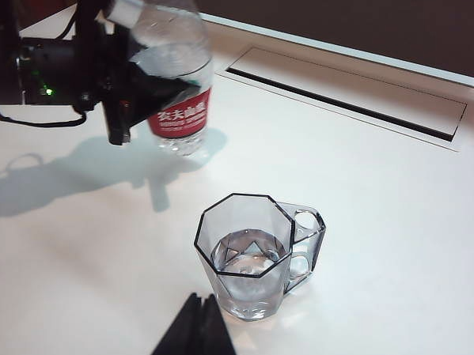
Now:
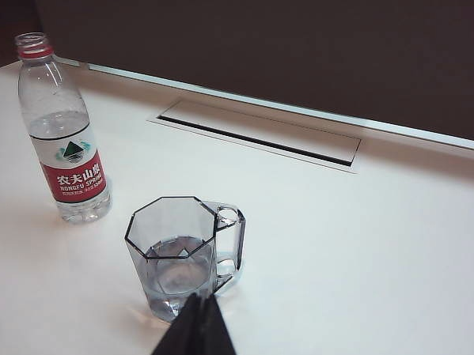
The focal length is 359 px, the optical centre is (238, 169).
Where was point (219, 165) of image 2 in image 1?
[293, 133]
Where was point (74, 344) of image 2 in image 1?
[146, 329]
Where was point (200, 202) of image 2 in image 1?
[275, 204]
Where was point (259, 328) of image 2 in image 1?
[333, 337]
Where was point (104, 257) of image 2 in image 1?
[173, 235]
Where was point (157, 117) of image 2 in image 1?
[226, 69]
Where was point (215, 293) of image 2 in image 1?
[286, 290]
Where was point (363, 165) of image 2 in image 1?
[467, 140]
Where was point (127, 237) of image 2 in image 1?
[196, 243]
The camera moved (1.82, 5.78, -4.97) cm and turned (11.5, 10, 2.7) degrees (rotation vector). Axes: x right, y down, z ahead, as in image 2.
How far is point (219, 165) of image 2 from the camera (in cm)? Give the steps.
Same point in image 1: (293, 133)
Lens distortion: small
Corrected for the turn = (293, 133) rotated by (-11.5, -10, -2.7) degrees = (230, 204)
Shift in y = 204 − 165 = 39 px
Pixels from centre = 204 − 169 = 35 px
Depth = (focal length × move down − pixels from centre × move ahead) / shift = (359 × 5.78 − 35 × (-4.97)) / 39 = (2075.02 − (-173.95)) / 39 = 2248.97 / 39 = 57.7 cm
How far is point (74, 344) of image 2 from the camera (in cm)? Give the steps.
Same point in image 1: (146, 329)
Lens distortion: small
Corrected for the turn = (146, 329) rotated by (-11.5, -10, -2.7) degrees = (69, 447)
Shift in y = 447 − 344 = 103 px
Pixels from centre = 447 − 169 = 278 px
Depth = (focal length × move down − pixels from centre × move ahead) / shift = (359 × 5.78 − 278 × (-4.97)) / 103 = (2075.02 − (-1381.66)) / 103 = 3456.68 / 103 = 33.6 cm
